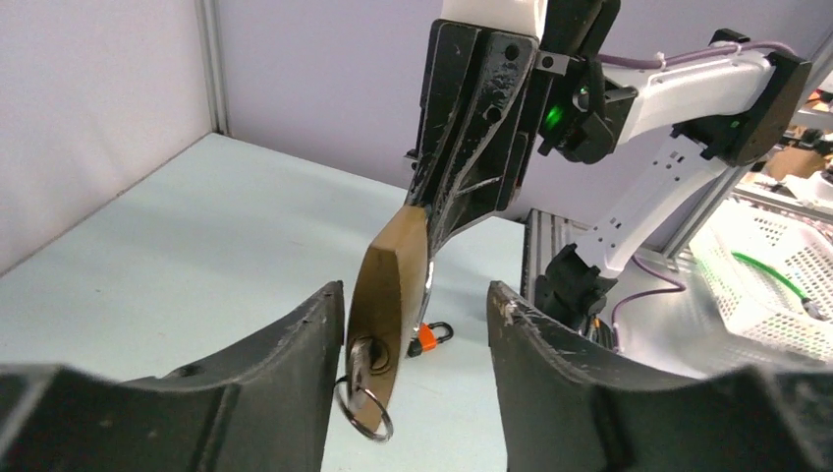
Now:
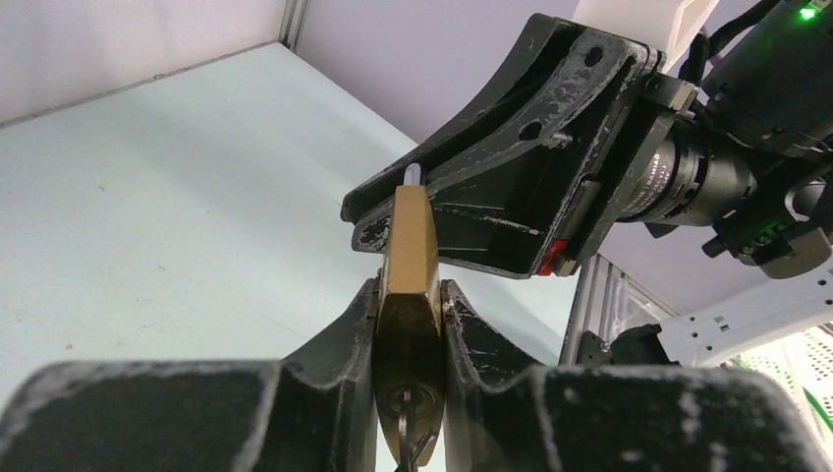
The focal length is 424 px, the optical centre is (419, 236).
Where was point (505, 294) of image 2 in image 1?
[457, 269]
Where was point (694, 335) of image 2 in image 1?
[600, 240]
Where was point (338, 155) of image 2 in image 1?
[284, 205]
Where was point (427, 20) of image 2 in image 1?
[323, 73]
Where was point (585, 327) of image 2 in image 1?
[538, 273]
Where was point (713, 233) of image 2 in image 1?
[619, 158]
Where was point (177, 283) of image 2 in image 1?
[174, 342]
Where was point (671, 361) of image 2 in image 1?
[590, 267]
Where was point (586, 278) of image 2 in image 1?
[532, 234]
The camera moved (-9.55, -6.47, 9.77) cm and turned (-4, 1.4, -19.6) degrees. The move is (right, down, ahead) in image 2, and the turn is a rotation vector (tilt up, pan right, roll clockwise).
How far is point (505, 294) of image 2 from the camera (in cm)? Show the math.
Match in image 1: (457, 269)
Lens distortion: small
With the camera's turn undone = (457, 269) rotated by (4, -1.4, 19.6) degrees = (438, 249)
Parallax in x = 438 - 505 = -67 px
Pixels from centre = 438 - 419 = 19 px
Depth = (focal length * move right - pixels from centre * move ahead) / parallax = (424 * (-9.55) - 19 * 9.77) / (-67) = (-4049.2 - 185.63) / (-67) = -4234.83 / (-67) = 63.2 cm
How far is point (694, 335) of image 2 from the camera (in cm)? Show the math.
Match in image 1: (600, 240)
Lens distortion: small
With the camera's turn undone = (600, 240) rotated by (4, -1.4, 19.6) degrees = (581, 269)
Parallax in x = 581 - 694 = -113 px
Pixels from centre = 581 - 419 = 162 px
Depth = (focal length * move right - pixels from centre * move ahead) / parallax = (424 * (-9.55) - 162 * 9.77) / (-113) = (-4049.2 - 1582.74) / (-113) = -5631.94 / (-113) = 49.8 cm
